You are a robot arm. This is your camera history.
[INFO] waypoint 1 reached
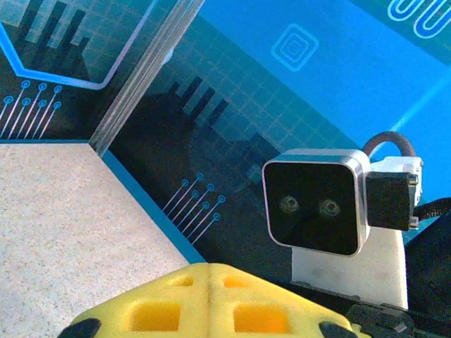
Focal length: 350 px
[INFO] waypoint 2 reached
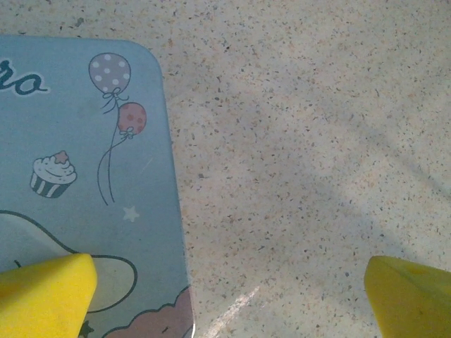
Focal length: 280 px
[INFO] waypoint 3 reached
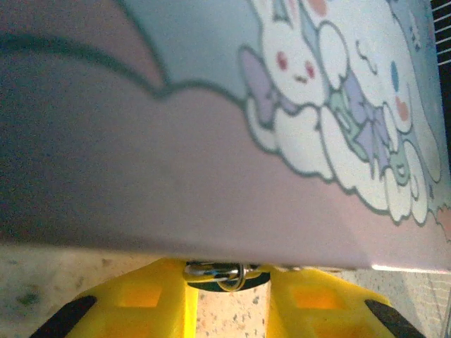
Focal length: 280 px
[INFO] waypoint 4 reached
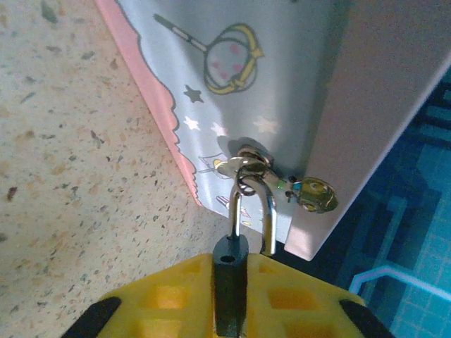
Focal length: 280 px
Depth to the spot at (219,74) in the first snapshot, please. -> Approximately 76.8 cm
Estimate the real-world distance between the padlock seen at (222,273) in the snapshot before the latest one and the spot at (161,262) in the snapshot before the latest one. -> Approximately 2.0 cm
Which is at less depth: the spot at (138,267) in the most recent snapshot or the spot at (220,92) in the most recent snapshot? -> The spot at (220,92) in the most recent snapshot
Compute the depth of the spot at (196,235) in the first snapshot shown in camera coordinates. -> Approximately 82.2 cm
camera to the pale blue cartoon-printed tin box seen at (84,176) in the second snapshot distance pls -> Approximately 9.9 cm
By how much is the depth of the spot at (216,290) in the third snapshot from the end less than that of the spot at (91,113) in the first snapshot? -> 64.4 cm
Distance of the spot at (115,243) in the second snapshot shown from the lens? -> Approximately 10.0 cm
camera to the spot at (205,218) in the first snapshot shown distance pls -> Approximately 80.9 cm
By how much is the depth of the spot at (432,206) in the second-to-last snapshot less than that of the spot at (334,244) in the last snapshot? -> 53.0 cm
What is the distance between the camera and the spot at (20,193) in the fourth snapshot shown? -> Approximately 6.8 cm
